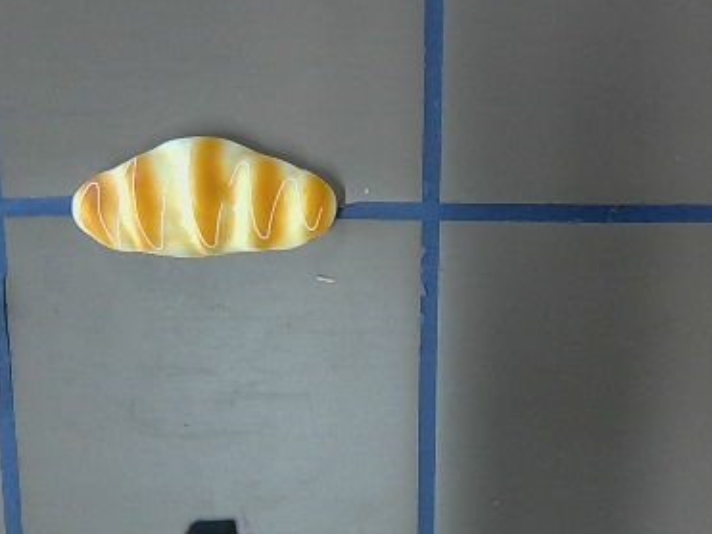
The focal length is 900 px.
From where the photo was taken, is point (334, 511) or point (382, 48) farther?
point (334, 511)

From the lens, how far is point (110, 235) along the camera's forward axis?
0.50 meters

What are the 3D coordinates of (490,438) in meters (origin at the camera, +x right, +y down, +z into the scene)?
(0.079, 0.101, 0.518)

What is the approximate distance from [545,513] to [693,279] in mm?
163

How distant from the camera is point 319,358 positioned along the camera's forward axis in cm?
52.2

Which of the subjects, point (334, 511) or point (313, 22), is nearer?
point (313, 22)

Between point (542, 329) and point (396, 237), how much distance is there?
0.10 metres

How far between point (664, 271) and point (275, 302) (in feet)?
0.73

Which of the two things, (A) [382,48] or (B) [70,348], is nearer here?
(A) [382,48]

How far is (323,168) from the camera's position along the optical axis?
0.51 meters

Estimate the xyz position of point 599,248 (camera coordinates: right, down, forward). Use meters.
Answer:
(0.138, -0.011, 0.499)

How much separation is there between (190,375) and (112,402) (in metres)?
0.05

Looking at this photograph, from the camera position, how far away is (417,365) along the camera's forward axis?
1.696 feet

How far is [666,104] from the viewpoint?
0.49 meters

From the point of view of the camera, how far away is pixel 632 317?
1.644 feet

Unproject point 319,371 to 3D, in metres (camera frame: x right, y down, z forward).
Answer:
(-0.021, 0.061, 0.523)

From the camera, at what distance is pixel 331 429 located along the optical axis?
527 millimetres

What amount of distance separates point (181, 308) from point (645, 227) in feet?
0.88

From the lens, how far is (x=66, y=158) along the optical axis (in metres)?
0.52

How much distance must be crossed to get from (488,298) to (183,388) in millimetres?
185

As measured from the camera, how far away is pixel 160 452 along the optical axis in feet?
1.77
